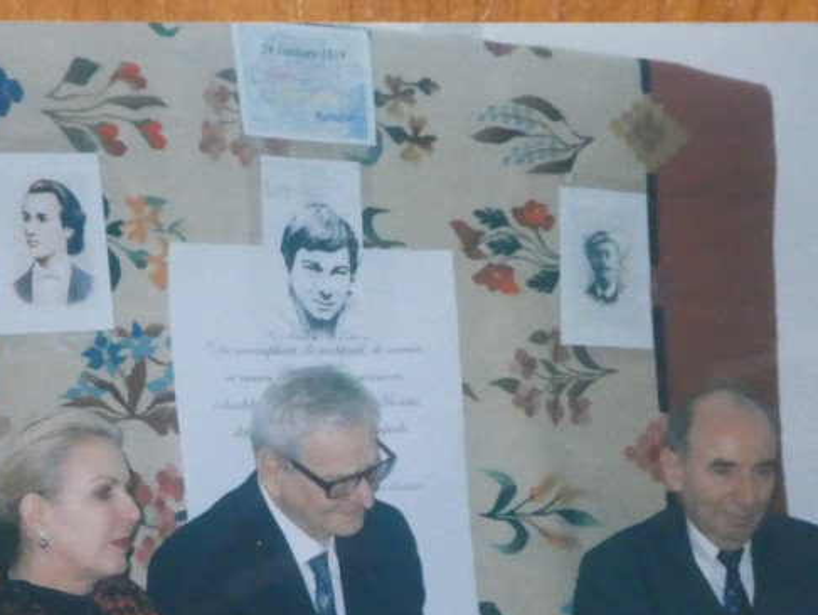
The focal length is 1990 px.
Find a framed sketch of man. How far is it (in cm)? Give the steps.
Position in the image: (47, 243)
Endpoints: (32, 154), (61, 331)
Span in pixels = √((61 − 32)² + (331 − 154)²) = 179 px
Real span ≈ 24.9 cm
Distance = focal length × real span ÷ span in pixels = 1990 × 24.9 ÷ 179 = 276.8 cm
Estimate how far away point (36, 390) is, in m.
2.747
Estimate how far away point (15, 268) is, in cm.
275.2
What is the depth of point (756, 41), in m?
2.757
